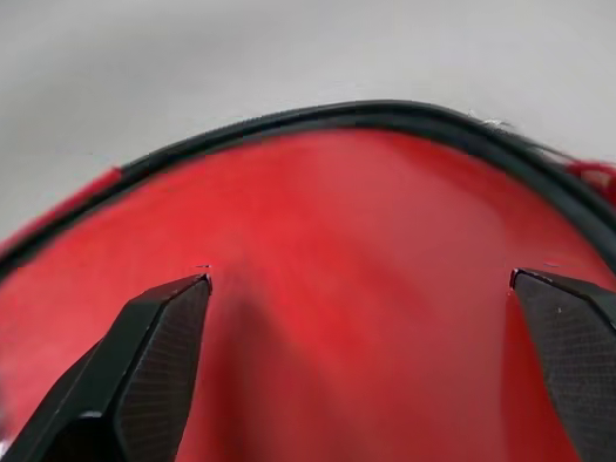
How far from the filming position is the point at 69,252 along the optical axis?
0.13 meters

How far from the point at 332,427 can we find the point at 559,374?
4.3cm

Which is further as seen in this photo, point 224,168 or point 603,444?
point 224,168

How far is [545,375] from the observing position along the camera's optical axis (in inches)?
3.35

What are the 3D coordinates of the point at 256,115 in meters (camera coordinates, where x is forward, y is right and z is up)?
(0.176, -0.019, 0.043)

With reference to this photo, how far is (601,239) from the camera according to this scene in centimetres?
11.1

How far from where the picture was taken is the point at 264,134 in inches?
6.21

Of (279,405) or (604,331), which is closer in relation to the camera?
(604,331)

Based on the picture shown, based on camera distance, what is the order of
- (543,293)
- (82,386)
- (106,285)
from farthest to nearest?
(106,285) → (543,293) → (82,386)

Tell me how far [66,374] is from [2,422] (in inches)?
2.27

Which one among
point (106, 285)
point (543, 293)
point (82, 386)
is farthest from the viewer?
point (106, 285)

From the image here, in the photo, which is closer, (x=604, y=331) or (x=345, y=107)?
(x=604, y=331)

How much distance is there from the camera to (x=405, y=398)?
0.301 feet

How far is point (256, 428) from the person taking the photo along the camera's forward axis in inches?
3.62

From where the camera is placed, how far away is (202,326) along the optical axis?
92 mm

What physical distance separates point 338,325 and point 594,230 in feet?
0.22

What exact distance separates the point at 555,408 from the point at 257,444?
56mm

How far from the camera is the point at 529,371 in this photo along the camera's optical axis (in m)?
0.09

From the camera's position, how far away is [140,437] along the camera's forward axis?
0.06 metres

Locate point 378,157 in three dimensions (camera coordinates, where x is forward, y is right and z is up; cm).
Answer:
(13.3, 2.0, 2.1)

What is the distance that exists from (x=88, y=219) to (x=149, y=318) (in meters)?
0.08

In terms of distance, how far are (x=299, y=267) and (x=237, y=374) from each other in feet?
0.10

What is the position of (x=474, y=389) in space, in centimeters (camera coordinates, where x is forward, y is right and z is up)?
(9.1, 3.3, -3.2)
